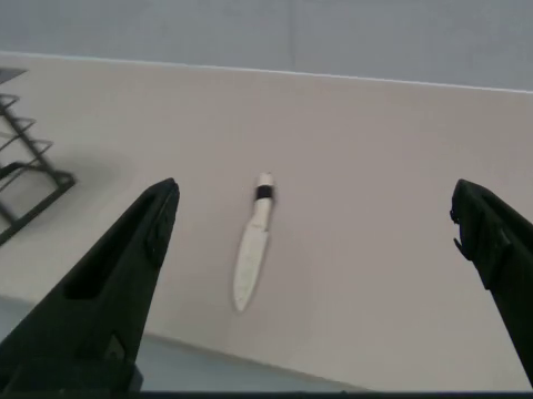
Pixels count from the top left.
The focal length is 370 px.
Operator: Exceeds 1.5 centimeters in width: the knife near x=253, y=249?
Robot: Yes
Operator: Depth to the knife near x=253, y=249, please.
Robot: About 40.7 centimeters
